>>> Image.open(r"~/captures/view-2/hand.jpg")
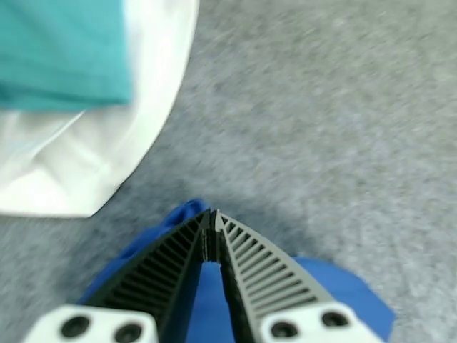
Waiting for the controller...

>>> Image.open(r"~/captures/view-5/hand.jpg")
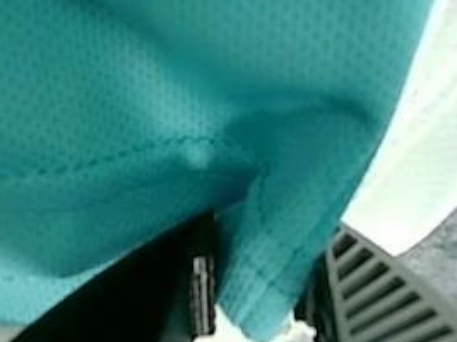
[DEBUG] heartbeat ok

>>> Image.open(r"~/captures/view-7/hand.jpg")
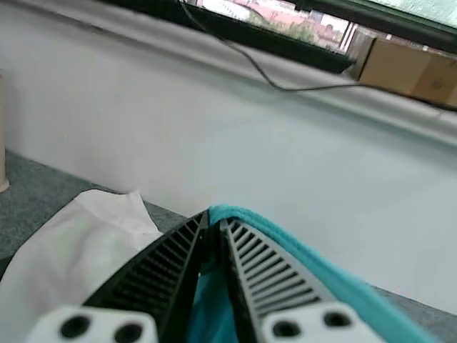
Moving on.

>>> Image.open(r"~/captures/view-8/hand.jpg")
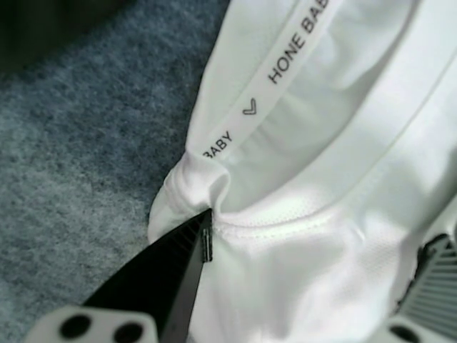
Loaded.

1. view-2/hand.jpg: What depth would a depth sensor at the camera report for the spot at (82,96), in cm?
17.2
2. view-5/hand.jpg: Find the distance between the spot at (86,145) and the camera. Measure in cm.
11.9
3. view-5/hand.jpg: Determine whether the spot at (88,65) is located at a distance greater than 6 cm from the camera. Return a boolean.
true
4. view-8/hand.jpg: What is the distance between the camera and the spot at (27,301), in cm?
13.8
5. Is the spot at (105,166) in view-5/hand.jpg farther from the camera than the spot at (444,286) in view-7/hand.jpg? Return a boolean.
false
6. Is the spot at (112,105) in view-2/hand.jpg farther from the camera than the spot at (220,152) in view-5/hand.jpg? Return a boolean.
true
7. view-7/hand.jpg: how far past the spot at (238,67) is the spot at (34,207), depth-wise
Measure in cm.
5.6
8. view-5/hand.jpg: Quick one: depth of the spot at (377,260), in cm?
10.9
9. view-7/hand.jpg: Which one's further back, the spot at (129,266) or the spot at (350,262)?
spot at (350,262)
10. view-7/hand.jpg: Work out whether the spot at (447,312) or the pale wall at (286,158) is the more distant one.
spot at (447,312)
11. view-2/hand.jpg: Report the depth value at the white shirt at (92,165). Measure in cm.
17.8
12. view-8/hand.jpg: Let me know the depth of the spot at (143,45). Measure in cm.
8.5
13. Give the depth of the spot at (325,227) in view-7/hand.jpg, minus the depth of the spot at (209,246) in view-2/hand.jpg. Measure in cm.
34.2
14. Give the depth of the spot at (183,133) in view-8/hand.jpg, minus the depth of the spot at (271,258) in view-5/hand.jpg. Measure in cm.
-2.3
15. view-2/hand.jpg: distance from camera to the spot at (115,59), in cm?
18.0
